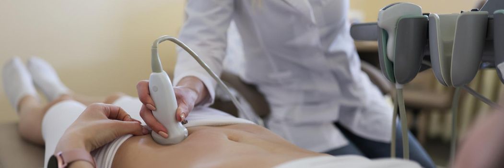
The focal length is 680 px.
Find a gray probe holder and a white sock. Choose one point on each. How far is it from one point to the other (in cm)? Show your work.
Gray probe holder: at (457, 46), depth ≈ 111.4 cm
White sock: at (46, 78), depth ≈ 234.3 cm
Offset across the image ≈ 104.8 cm
Depth offset = 234.3 - 111.4 = 122.9 cm
Total distance = √(offset across the image² + depth offset²) = √(104.8² + 122.9²) = 161.5 cm
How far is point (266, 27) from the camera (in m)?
1.71
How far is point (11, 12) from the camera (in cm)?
238.8
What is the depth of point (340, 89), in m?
1.89
